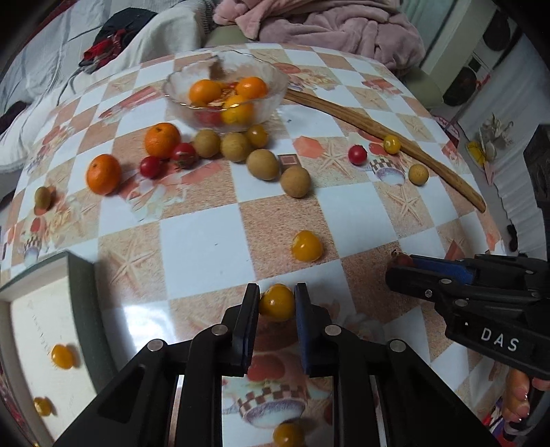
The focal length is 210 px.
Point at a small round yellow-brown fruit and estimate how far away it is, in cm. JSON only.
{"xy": [295, 179], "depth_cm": 15.8}
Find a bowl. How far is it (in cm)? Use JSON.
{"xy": [228, 67], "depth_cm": 20.1}
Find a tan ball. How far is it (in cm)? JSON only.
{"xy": [419, 174], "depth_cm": 18.9}
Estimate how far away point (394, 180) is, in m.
0.20
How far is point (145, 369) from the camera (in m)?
0.05
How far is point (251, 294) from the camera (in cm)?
10.8
